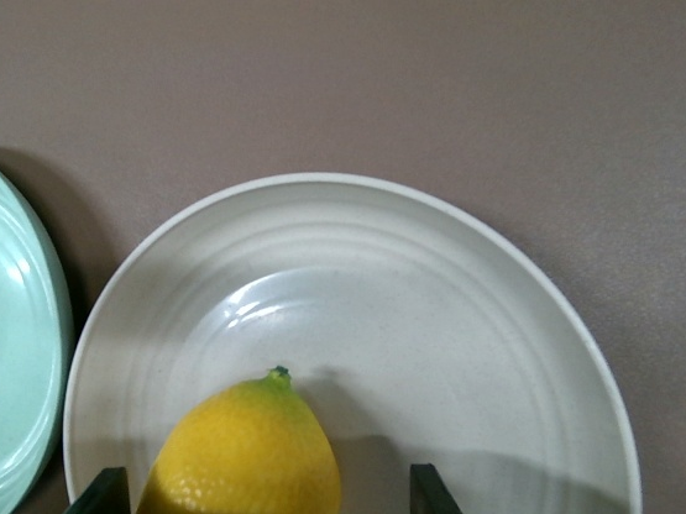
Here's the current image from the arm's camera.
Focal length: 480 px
Prompt: Could you tell me the side and height adjustment to line the gripper up with the plate near (429,345) (centimetres)? A rough figure will do.
Response: 5cm to the right, then 4cm up

Prompt: Fingertips: closer than 2.1cm to the lemon near (240,505)?
Response: nope

